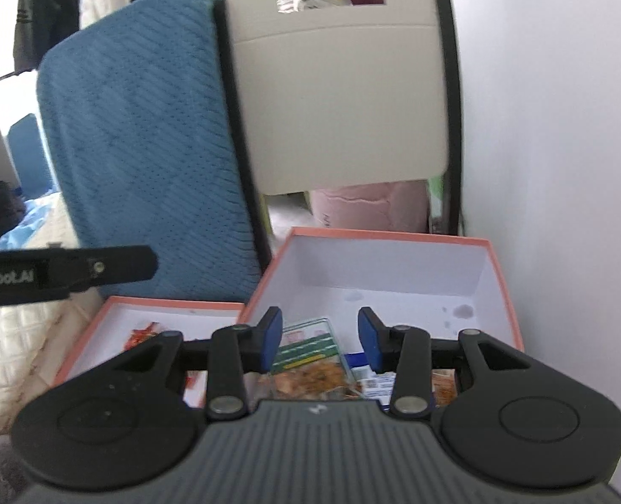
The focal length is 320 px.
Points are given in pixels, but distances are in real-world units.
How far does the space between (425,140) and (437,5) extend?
0.21 m

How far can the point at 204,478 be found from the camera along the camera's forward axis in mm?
38

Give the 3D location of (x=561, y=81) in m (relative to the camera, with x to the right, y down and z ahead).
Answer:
(0.393, -0.266, 0.319)

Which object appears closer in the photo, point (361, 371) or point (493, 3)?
point (361, 371)

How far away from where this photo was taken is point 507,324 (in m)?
0.30

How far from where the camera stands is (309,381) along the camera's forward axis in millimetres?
343

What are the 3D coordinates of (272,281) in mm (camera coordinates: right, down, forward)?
(-48, 37, 392)

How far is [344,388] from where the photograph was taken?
32.9 centimetres

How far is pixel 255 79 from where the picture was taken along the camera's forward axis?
37.6 cm

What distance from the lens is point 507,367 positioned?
7.0 centimetres

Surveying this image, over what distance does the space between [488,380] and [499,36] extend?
0.72 metres

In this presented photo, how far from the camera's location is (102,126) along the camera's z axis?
37.5cm

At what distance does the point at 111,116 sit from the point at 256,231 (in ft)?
0.96

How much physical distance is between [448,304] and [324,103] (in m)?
0.36

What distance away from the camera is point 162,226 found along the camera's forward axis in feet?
1.52

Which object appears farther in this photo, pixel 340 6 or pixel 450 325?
pixel 450 325

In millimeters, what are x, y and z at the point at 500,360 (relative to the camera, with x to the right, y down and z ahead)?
(53, 31, 73)

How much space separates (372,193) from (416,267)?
2.019ft

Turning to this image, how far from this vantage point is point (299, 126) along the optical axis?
413 mm

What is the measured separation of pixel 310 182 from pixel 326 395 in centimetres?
29.5
